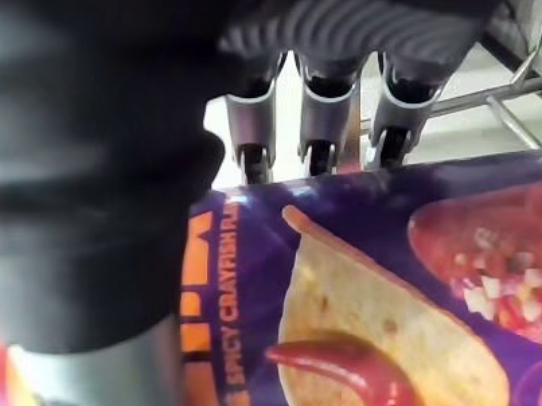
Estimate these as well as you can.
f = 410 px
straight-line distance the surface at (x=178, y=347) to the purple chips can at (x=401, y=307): 4.8 cm.
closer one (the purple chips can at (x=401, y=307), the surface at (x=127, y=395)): The surface at (x=127, y=395).
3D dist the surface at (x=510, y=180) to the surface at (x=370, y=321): 4.7 cm.
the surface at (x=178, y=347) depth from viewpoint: 7.1 cm.
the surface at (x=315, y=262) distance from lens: 9.2 cm.
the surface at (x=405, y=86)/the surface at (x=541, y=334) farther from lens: The surface at (x=405, y=86).
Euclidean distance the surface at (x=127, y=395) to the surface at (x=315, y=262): 4.8 cm.
